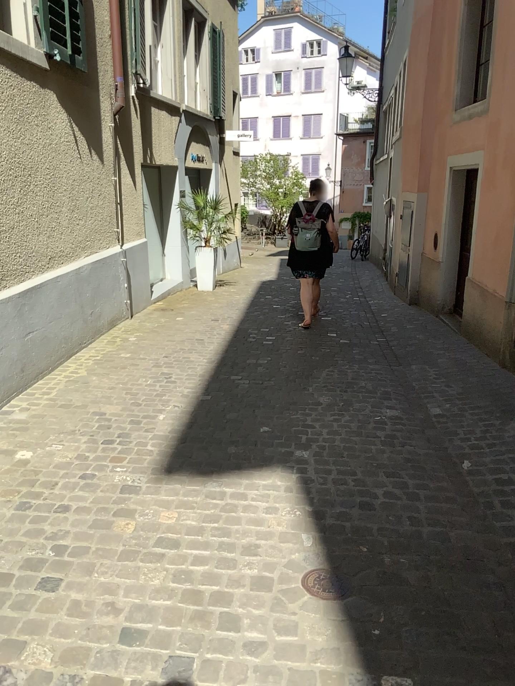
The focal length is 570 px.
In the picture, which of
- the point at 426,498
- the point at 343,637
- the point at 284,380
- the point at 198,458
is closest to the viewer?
the point at 343,637

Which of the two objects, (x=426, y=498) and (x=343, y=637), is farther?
(x=426, y=498)

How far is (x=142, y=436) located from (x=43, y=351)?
1.46 meters

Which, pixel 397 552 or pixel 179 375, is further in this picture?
pixel 179 375

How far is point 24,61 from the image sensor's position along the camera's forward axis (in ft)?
13.6

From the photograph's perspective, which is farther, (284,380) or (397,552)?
(284,380)

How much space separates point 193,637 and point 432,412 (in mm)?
2393

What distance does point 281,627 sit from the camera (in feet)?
6.07

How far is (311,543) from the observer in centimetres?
230

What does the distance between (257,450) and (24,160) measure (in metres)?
2.67

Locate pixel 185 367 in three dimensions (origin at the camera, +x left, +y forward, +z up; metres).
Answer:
(0.59, 4.61, -0.21)

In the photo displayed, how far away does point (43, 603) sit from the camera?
6.29 feet

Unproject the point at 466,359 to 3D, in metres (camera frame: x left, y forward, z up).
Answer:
(-1.74, 4.79, -0.15)

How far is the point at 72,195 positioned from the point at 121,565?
3.74 metres

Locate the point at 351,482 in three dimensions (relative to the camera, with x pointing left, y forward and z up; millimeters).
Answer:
(-455, 2803, -694)

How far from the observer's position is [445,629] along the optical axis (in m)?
1.86

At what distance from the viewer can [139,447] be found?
3.12 m

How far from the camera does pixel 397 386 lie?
427 cm

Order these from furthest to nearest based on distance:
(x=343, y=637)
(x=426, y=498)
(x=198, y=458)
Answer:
(x=198, y=458) > (x=426, y=498) > (x=343, y=637)

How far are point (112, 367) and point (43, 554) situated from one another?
7.98 ft

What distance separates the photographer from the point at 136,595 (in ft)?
6.45

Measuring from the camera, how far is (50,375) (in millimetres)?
4254

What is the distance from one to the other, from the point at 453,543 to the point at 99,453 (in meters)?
1.80
